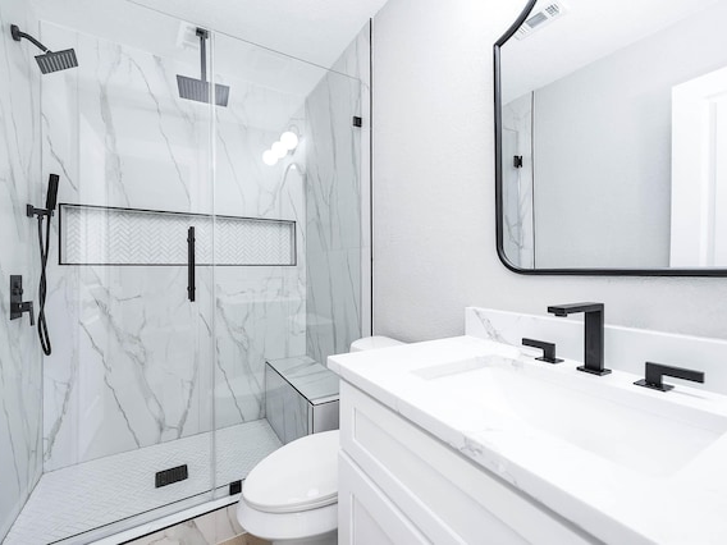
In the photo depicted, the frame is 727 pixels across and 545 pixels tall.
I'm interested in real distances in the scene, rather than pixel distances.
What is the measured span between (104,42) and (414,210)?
183 centimetres

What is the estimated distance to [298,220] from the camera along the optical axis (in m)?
2.20

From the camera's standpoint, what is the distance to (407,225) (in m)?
1.53

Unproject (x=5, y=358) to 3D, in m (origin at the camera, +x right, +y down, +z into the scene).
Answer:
(-1.42, 0.34, 1.29)

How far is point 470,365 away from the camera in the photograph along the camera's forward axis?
0.86 m

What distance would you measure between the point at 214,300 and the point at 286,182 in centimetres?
86

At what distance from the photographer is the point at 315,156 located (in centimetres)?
215

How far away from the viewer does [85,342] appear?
67.0 inches

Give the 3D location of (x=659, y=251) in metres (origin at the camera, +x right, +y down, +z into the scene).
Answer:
(0.64, -0.05, 0.77)

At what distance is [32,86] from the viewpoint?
5.02 feet

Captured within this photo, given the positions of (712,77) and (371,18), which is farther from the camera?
(371,18)

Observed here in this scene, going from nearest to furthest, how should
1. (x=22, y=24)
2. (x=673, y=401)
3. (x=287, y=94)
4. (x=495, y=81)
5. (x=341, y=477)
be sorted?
(x=673, y=401), (x=341, y=477), (x=495, y=81), (x=22, y=24), (x=287, y=94)

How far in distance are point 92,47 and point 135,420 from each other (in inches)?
77.4

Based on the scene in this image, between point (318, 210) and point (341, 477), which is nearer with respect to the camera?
point (341, 477)

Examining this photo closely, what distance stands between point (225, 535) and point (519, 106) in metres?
1.92

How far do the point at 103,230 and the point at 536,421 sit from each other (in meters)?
2.05

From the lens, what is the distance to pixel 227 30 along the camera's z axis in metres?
1.79

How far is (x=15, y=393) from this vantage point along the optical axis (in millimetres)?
1371

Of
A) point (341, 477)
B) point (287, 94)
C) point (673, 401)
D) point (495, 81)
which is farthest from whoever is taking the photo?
point (287, 94)

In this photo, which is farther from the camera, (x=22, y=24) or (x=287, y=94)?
(x=287, y=94)

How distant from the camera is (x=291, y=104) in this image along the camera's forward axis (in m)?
2.16

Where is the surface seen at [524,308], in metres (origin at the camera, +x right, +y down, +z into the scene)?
(0.47, 0.11, 1.03)

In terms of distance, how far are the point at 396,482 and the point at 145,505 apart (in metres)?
1.41
